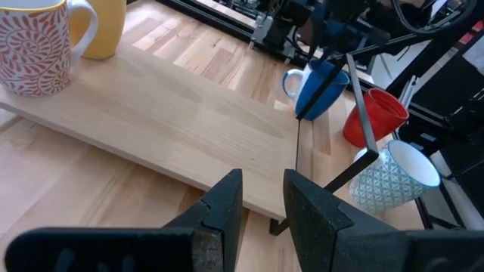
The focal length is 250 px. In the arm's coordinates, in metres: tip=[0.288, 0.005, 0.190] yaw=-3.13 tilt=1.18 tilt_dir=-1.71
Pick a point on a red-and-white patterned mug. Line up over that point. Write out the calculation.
Red-and-white patterned mug: pixel (38, 55)
Spot straight below the gripper: below the picture
Error right in the picture: about -0.194 m
Error up in the picture: about 0.161 m
Picture right, in the arm's axes = (cos(yaw), sin(yaw)) = (cos(-3.13), sin(-3.13)) = (-1.000, -0.012)
Picture up, in the arm's axes = (-sin(yaw), cos(yaw)) = (0.012, -1.000)
Move = error right * picture right + error up * picture up = -0.194 * (-1.000, -0.012) + 0.161 * (0.012, -1.000) = (0.196, -0.159) m
New position = tip + move = (0.288, 0.005) + (0.196, -0.159) = (0.484, -0.154) m
Length of the move = sqrt(0.196^2 + (-0.159)^2) = 0.252 m
Already lined up (within 0.02 m)? 0.252 >= 0.02, so no
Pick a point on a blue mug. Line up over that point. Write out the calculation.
Blue mug: pixel (311, 76)
Spot straight below the gripper: below the picture
Error right in the picture: about 0.156 m
Error up in the picture: about 0.339 m
Picture right, in the arm's axes = (cos(yaw), sin(yaw)) = (cos(-3.13), sin(-3.13)) = (-1.000, -0.012)
Picture up, in the arm's axes = (-sin(yaw), cos(yaw)) = (0.012, -1.000)
Move = error right * picture right + error up * picture up = 0.156 * (-1.000, -0.012) + 0.339 * (0.012, -1.000) = (-0.152, -0.341) m
New position = tip + move = (0.288, 0.005) + (-0.152, -0.341) = (0.136, -0.336) m
Length of the move = sqrt((-0.152)^2 + (-0.341)^2) = 0.373 m
Already lined up (within 0.02 m)? 0.373 >= 0.02, so no
